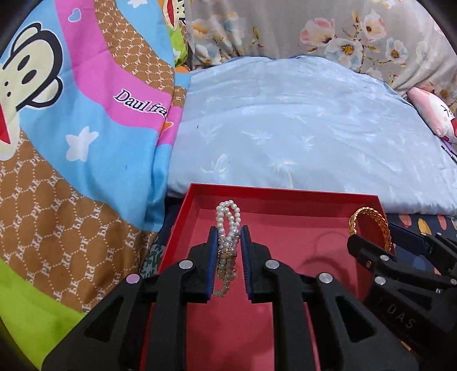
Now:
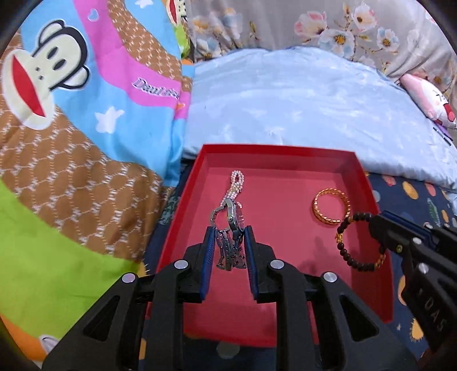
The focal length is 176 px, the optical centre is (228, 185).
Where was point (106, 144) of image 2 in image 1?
[78, 176]
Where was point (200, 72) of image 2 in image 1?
[196, 81]
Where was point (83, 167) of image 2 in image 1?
[49, 209]
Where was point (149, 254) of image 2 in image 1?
hidden
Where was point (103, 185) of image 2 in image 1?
[73, 231]
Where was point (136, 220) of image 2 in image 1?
[113, 274]
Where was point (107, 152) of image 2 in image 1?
[78, 187]
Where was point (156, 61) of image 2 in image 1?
[144, 68]
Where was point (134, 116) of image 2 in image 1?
[110, 140]
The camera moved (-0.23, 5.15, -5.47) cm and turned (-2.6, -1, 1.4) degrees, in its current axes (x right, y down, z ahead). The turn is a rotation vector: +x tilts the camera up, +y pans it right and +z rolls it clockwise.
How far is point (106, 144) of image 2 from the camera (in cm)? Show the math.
In image 1: (78, 176)
Lens distortion: too large to triangulate
Depth by eye: about 22.7 cm
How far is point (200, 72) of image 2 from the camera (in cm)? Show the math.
In image 1: (196, 81)
Lens distortion: too large to triangulate
Depth by eye: about 54.7 cm
